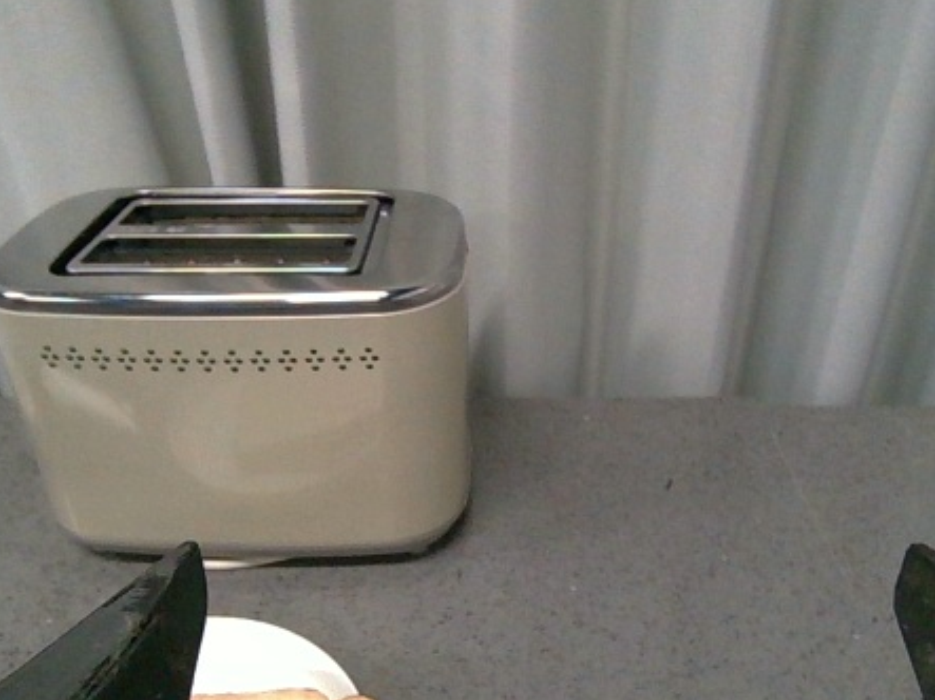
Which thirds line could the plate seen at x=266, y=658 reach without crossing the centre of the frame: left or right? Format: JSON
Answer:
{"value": "left"}
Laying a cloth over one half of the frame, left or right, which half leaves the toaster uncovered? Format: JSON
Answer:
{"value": "right"}
